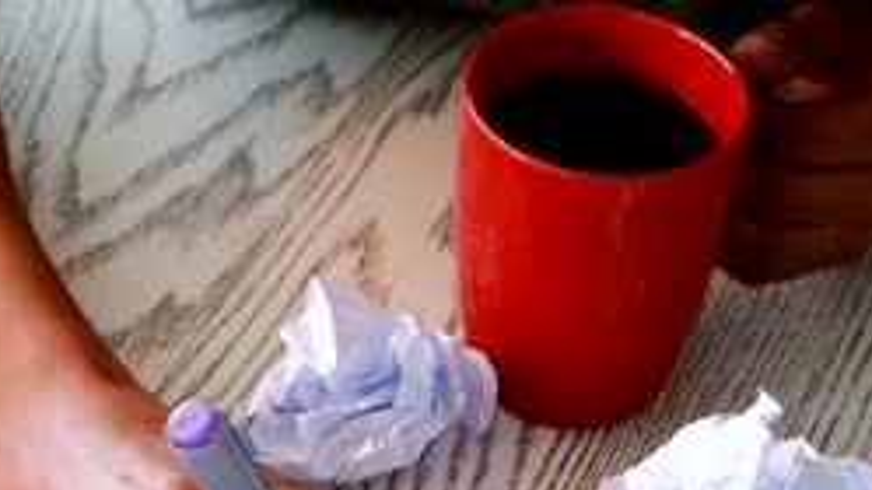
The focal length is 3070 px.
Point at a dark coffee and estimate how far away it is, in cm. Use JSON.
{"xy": [600, 124], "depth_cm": 98.8}
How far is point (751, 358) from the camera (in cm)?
104.3
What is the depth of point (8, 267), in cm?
102.6
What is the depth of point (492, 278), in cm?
99.3
